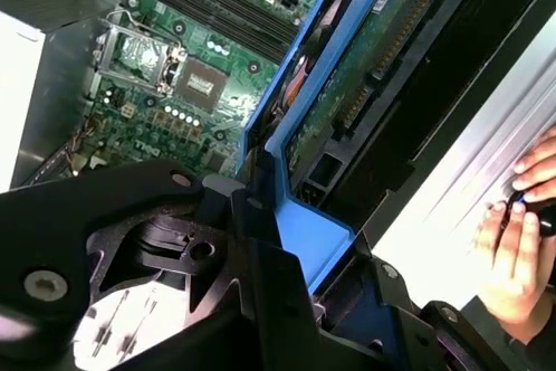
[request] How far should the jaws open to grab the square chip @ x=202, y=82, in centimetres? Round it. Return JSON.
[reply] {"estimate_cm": 4}
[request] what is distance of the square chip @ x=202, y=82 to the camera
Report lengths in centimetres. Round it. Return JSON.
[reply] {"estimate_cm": 42}
